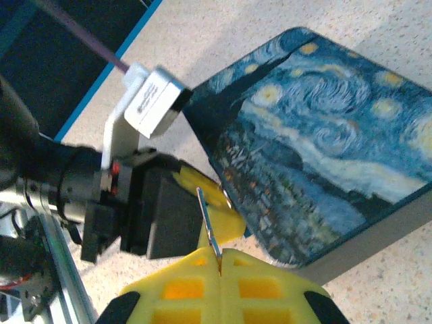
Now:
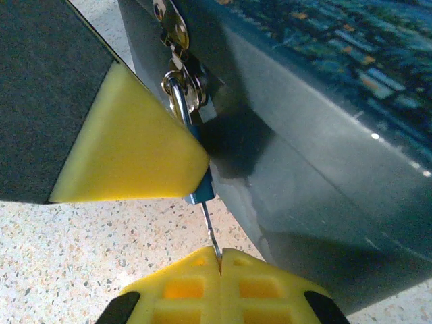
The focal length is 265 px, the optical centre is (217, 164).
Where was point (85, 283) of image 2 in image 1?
hidden
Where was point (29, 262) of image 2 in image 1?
hidden
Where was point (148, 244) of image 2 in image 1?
hidden
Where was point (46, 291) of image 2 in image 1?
hidden
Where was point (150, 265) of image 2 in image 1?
hidden
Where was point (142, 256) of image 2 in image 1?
hidden
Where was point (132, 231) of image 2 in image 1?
hidden
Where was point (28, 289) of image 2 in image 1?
hidden
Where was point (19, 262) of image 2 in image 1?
hidden
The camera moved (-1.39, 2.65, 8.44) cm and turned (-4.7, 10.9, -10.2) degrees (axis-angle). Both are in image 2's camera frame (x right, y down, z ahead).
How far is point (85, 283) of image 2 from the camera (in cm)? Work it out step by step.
Match in image 1: hidden, so can't triangulate
Estimated depth ≈ 17.1 cm
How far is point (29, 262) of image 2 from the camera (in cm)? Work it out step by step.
Match in image 1: hidden, so can't triangulate
Estimated depth ≈ 19.3 cm
